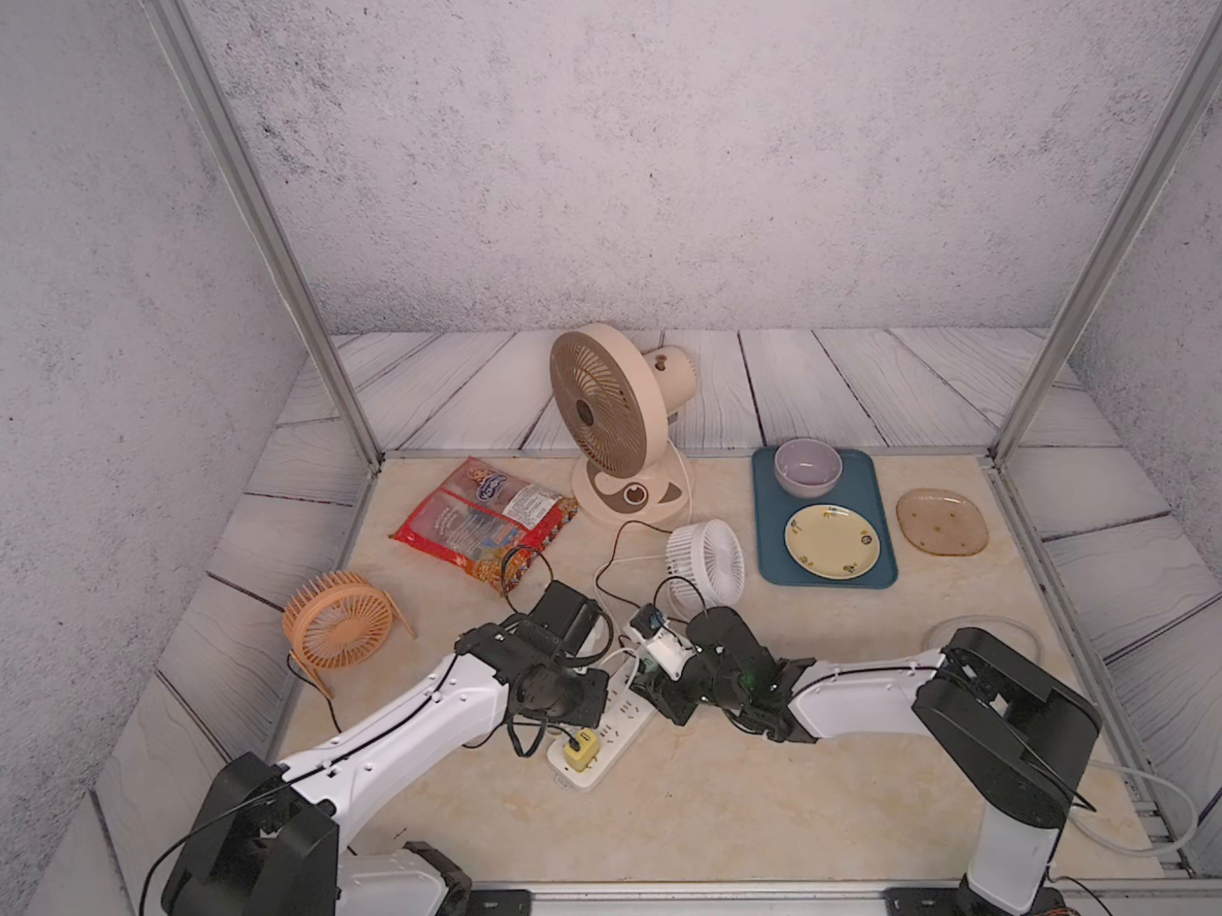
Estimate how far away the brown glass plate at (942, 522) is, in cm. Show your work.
Actual size ≈ 14.4 cm
Edges: (897, 522), (986, 522)
Apparent size = 986 - 897 = 89 px
Focal length ≈ 670 px
Depth = focal length · actual size / apparent size = 670 · 14.4 / 89 = 108.4 cm
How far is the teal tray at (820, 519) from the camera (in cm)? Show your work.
Actual size ≈ 21.9 cm
Edges: (755, 519), (886, 519)
Apparent size = 886 - 755 = 131 px
Depth = focal length · actual size / apparent size = 670 · 21.9 / 131 = 112.0 cm
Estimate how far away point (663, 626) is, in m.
0.792
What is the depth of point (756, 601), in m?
1.032
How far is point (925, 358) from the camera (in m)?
1.124
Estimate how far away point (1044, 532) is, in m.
1.162
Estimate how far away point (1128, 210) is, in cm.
90.5
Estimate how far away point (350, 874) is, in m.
0.524
